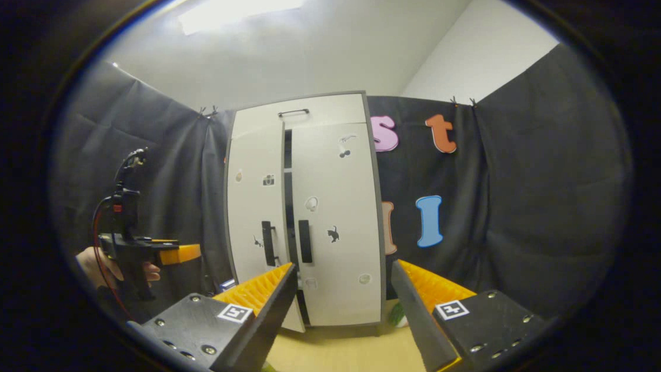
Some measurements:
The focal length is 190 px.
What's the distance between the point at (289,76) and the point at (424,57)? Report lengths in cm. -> 163.5
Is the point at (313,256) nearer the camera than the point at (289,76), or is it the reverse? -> point at (313,256)
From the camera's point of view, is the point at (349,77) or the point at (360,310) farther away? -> point at (349,77)
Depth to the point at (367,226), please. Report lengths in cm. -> 54.8
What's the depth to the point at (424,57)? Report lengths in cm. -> 150.7
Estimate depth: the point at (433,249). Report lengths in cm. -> 88.4
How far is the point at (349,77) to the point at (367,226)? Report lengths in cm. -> 222.7
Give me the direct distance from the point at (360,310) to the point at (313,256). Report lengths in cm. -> 27.1
